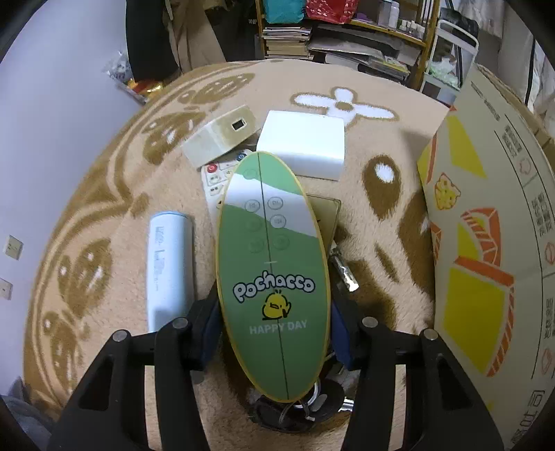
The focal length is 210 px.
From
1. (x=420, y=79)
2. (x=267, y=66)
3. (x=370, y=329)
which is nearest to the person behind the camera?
(x=370, y=329)

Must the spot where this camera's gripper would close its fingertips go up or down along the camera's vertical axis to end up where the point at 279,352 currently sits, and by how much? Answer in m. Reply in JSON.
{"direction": "down", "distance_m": 0.023}

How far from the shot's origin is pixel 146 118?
0.25 metres

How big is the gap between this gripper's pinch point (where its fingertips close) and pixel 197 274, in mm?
50

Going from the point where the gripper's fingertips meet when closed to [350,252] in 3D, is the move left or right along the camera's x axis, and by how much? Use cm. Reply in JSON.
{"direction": "right", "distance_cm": 5.0}

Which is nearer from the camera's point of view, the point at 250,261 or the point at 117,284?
the point at 250,261

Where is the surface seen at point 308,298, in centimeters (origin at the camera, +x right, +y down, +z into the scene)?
(1.6, 3.3, 9.5)

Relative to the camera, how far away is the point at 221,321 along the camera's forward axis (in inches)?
3.77

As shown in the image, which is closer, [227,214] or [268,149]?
[227,214]

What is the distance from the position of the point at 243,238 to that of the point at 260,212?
0.02m

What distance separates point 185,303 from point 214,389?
6.0 cm

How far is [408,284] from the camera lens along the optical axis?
120 millimetres

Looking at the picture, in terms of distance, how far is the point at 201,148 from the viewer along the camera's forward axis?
13.9 centimetres

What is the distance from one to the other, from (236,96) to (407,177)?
20.8cm

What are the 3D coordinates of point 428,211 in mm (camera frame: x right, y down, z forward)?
(120, -12, 134)

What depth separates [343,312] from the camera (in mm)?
84

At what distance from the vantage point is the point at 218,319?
0.302ft

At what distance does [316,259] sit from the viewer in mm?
102

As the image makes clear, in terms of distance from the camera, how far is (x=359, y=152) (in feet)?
0.54

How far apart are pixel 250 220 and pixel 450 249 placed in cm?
12.7

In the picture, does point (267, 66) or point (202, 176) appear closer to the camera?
point (202, 176)

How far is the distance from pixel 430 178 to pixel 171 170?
0.22m

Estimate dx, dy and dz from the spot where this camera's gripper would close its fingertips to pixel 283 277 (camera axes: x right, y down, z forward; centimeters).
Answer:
(0.5, -1.1, -3.1)

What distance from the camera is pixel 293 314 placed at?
9.2cm

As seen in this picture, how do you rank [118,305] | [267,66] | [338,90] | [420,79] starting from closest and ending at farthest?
1. [118,305]
2. [338,90]
3. [267,66]
4. [420,79]

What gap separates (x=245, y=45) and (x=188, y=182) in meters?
0.96

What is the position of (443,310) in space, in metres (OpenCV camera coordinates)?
(0.107, 0.053, 0.096)
